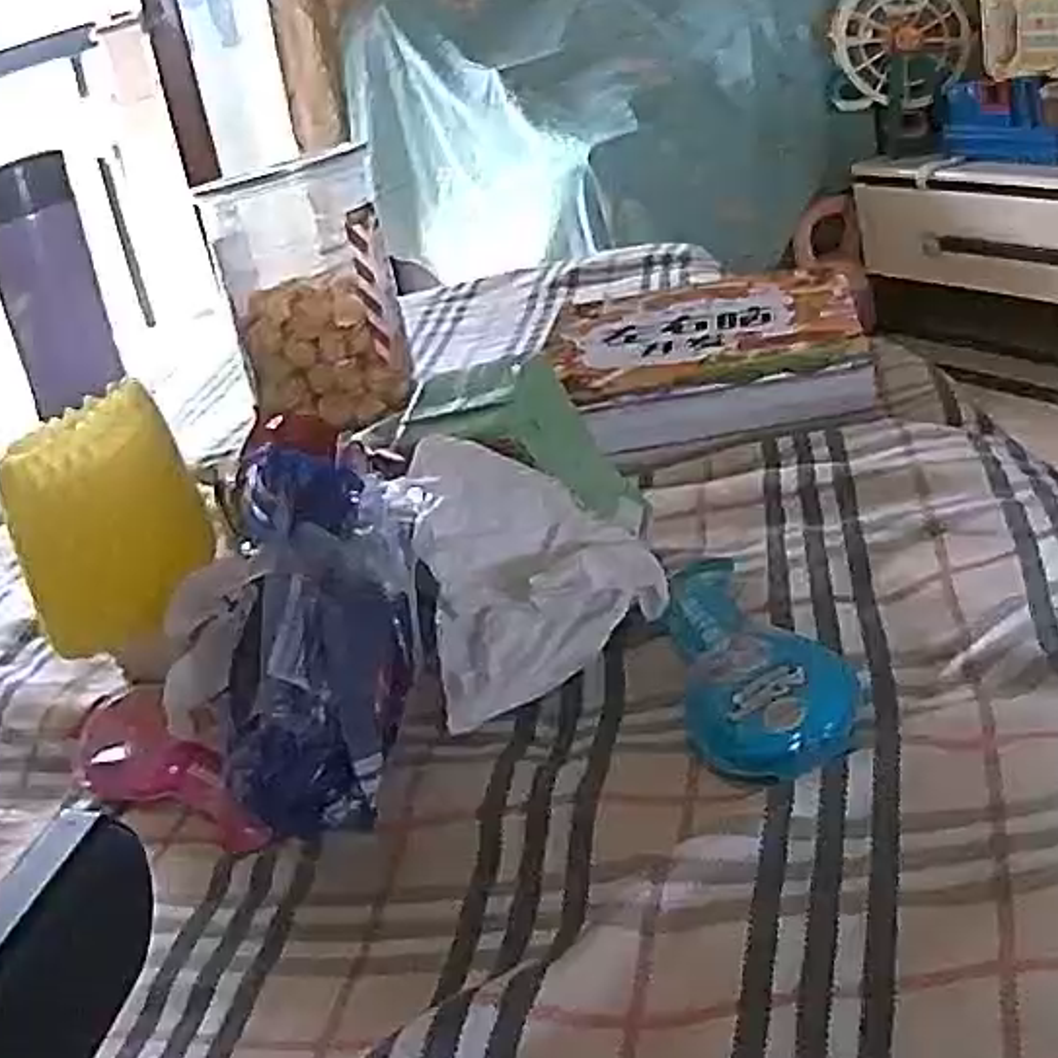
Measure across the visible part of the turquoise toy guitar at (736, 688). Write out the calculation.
True span ~ 4.4 cm
Opposite edges: (688, 745), (789, 629)
Apparent span = sqrt((789 - 688)**2 + (745 - 629)**2) = 154 px
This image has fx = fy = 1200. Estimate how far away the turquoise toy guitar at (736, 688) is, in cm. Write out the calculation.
Distance = focal length * true span / apparent span = 1200 * 4.4 / 154 = 34.3 cm
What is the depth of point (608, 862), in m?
0.283
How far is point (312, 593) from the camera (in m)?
0.294
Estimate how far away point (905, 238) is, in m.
2.027
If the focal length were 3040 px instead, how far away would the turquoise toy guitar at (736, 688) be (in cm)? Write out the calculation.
Distance = focal length * true span / apparent span = 3040 * 4.4 / 154 = 86.9 cm
